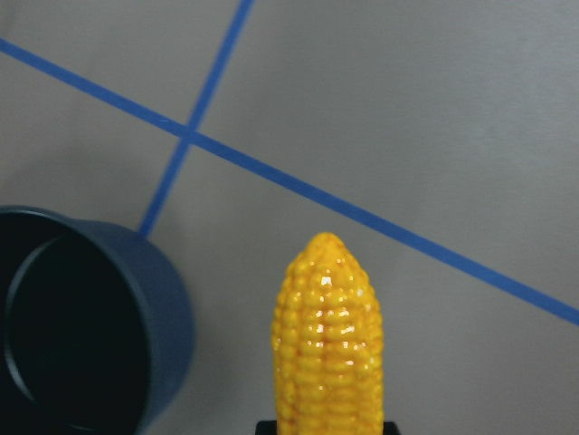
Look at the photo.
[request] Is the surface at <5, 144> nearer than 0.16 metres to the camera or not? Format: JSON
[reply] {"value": false}
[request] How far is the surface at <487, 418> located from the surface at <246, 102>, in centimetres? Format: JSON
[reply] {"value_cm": 28.3}
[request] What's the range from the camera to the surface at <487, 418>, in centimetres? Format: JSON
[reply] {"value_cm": 28.6}
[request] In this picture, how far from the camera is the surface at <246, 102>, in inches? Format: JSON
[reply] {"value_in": 12.5}
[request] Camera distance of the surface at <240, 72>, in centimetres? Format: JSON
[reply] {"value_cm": 31.9}
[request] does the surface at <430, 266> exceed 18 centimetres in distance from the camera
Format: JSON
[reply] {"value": true}
